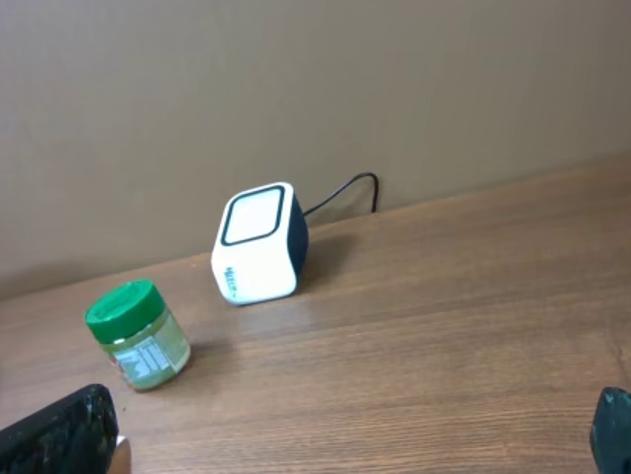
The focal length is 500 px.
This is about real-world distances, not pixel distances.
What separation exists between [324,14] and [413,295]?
0.326 metres

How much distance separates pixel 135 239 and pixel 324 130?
342 mm

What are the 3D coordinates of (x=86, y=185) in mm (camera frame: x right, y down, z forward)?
(-325, -73, 731)

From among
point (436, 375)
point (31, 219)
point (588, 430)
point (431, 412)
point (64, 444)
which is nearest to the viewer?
point (64, 444)

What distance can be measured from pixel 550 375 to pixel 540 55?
363 millimetres

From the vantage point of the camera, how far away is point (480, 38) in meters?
0.522

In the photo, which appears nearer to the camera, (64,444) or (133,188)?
(64,444)

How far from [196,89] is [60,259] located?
1.250 feet

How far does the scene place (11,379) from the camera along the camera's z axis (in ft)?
1.959

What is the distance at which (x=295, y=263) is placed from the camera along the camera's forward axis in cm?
53.3

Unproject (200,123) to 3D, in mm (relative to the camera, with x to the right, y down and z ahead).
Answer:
(-145, -146, 646)

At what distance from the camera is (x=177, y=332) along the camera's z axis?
1.569 ft

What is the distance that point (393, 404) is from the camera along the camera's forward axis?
1.131ft

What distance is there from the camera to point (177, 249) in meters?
0.753

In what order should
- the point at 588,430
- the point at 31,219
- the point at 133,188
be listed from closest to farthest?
the point at 588,430, the point at 133,188, the point at 31,219

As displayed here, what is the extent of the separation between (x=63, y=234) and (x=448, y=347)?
641mm

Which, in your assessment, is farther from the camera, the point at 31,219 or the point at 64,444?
the point at 31,219

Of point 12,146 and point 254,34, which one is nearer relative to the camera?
point 254,34

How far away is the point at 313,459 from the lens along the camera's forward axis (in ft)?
1.076

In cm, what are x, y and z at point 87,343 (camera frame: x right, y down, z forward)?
(-26.7, 12.5, 60.8)

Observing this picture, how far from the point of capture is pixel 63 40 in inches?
24.83

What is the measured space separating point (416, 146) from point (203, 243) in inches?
13.36

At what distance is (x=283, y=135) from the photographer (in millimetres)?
629
